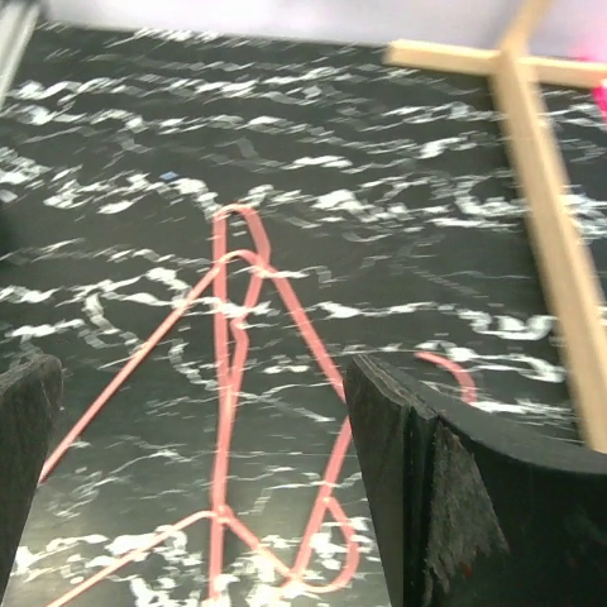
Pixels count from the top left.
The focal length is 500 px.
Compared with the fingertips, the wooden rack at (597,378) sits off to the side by 0.302 m right.
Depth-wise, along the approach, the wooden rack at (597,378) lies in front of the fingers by 0.119 m.
